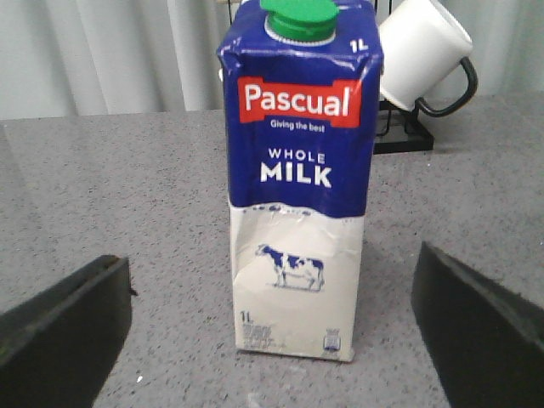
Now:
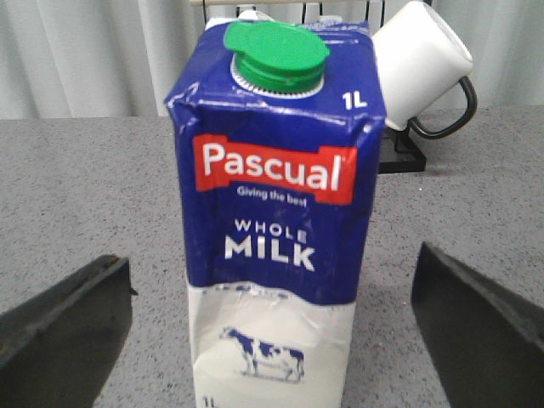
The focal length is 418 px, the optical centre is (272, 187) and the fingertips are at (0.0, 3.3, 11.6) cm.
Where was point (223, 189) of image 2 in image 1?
[259, 123]
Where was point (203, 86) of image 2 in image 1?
[245, 39]
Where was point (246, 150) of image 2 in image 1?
[278, 89]
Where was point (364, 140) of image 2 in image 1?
[366, 74]
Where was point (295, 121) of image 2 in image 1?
[314, 61]
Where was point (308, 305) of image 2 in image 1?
[326, 219]
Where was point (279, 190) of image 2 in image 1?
[302, 120]
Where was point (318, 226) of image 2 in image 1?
[333, 147]
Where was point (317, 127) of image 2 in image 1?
[331, 65]
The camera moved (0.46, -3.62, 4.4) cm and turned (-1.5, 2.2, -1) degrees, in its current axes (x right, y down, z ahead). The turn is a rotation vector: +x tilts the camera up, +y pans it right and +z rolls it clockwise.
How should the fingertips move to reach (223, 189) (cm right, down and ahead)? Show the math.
Match in image 1: (259, 123)
Lens distortion: small
With the camera's turn undone = (259, 123) rotated by (1.5, -2.2, 1) degrees = (244, 111)
Shift in y = 111 − 189 = -78 px
Pixels from centre = 111 − 187 = -76 px
Depth = (focal length × move down − pixels from centre × move ahead) ÷ shift = (418 × (-3.62) − (-76) × 4.4) ÷ (-78) = (-1513.16 − (-334.4)) ÷ (-78) = -1178.76 ÷ (-78) = 15.1 cm
Right of the camera = (x − centre x) × depth ÷ focal length = (223 − 272) × 15.1 ÷ 418 = -1.8 cm
Down from the camera = (y − centre y) × depth ÷ focal length = (189 − 187) × 15.1 ÷ 418 = 0.1 cm
Offset = (right, down, depth) − fingertips = (-1.8, 0.1, 15.1) − (0.0, 3.3, 11.6) = (-1.8, -3.2, 3.5) cm
If I closed now, would that point be between the fingertips? no
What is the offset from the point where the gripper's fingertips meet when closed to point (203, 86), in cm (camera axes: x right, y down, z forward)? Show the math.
Match in image 1: (245, 39)
Lens distortion: small
With the camera's turn undone = (245, 39) rotated by (1.5, -2.2, 1) degrees = (231, 25)
Shift in y = 25 − 86 = -61 px
Pixels from centre = 25 − 187 = -162 px
Depth = (focal length × move down − pixels from centre × move ahead) ÷ shift = (418 × (-3.62) − (-162) × 4.4) ÷ (-61) = (-1513.16 − (-712.8)) ÷ (-61) = -800.36 ÷ (-61) = 13.1 cm
Right of the camera = (x − centre x) × depth ÷ focal length = (203 − 272) × 13.1 ÷ 418 = -2.2 cm
Down from the camera = (y − centre y) × depth ÷ focal length = (86 − 187) × 13.1 ÷ 418 = -3.2 cm
Offset = (right, down, depth) − fingertips = (-2.2, -3.2, 13.1) − (0.0, 3.3, 11.6) = (-2.2, -6.5, 1.5) cm
If I closed now, would that point be between the fingertips? no
